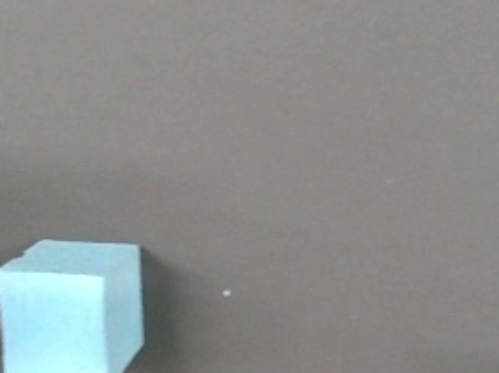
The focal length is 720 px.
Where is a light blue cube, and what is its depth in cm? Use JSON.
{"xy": [69, 295], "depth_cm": 36.3}
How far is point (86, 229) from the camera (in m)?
0.416
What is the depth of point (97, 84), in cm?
39.4
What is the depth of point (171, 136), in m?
0.397
